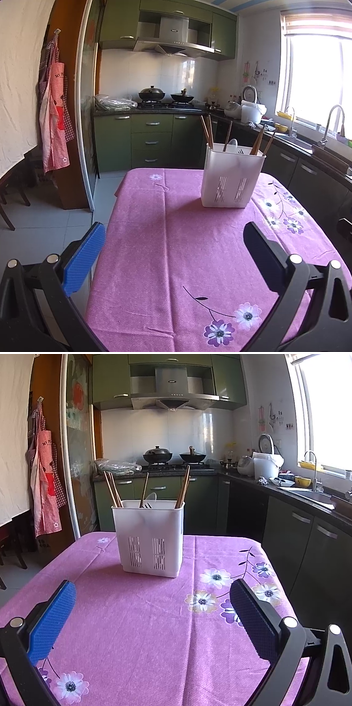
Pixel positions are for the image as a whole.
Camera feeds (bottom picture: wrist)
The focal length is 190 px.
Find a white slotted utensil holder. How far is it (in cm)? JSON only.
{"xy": [150, 536], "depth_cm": 37.6}
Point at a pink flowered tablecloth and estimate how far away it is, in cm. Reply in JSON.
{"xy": [152, 635], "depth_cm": 26.7}
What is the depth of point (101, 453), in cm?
214.2
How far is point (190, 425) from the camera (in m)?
2.075
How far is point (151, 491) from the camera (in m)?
1.854
